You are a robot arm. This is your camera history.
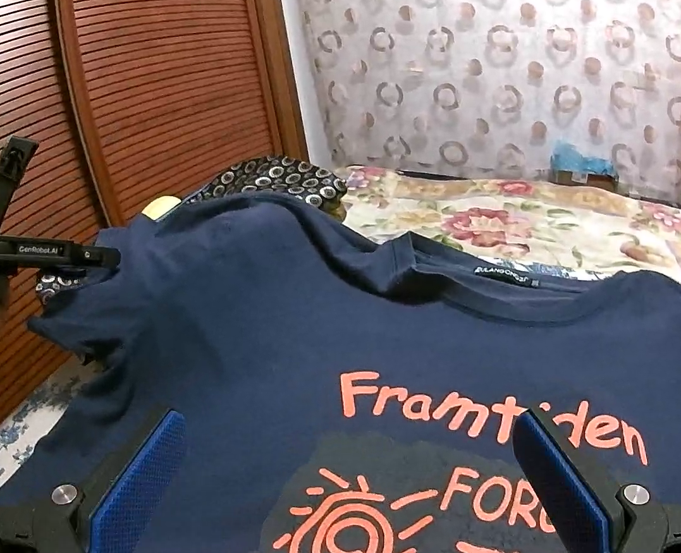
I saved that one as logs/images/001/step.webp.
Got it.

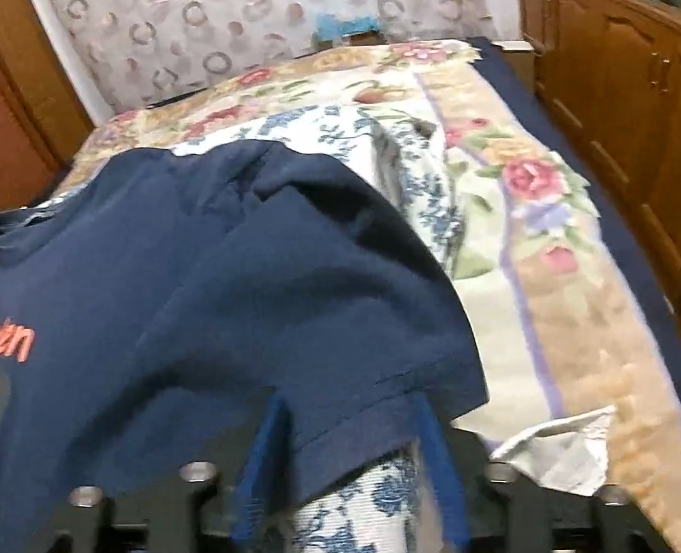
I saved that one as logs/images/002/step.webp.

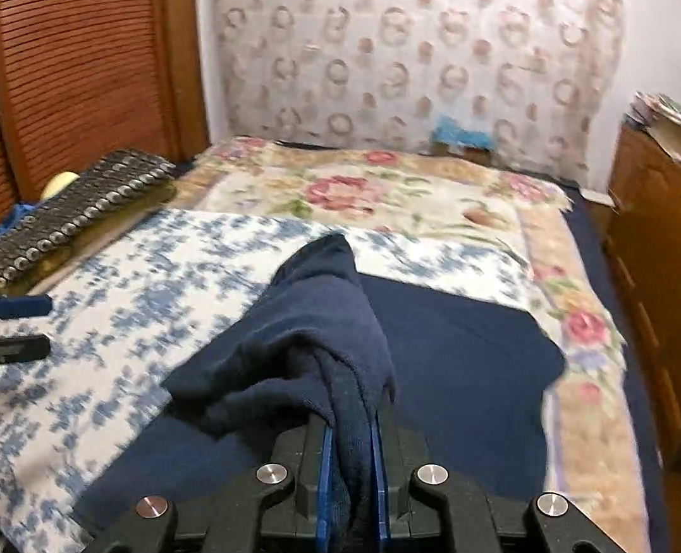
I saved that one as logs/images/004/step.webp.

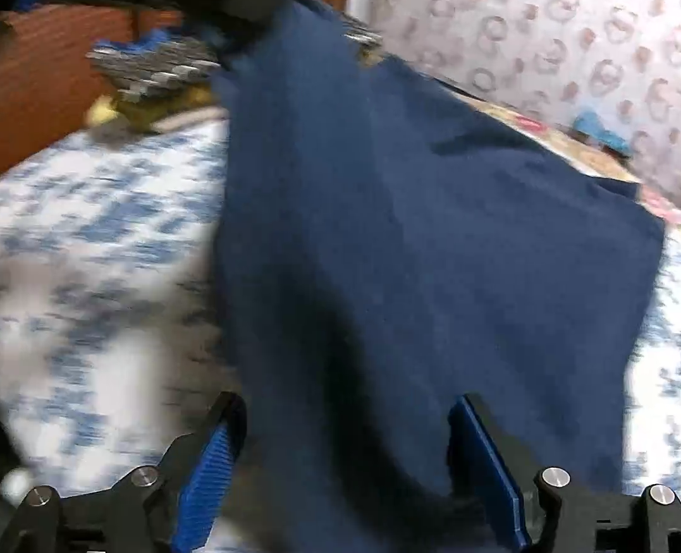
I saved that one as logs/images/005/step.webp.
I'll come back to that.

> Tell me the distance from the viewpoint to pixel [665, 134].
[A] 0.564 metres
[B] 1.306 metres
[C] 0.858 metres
B
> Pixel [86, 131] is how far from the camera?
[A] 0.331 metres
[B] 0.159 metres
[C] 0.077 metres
A
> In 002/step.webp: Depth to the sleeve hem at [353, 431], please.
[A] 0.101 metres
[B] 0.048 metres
A
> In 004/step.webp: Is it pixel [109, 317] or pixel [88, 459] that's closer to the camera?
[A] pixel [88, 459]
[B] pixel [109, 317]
A
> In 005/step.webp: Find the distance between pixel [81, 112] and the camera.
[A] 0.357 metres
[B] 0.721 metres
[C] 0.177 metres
B
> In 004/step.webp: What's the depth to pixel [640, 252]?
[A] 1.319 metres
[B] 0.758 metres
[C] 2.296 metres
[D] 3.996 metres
A
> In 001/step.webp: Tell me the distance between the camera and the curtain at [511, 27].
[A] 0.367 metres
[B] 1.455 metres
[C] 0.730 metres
B
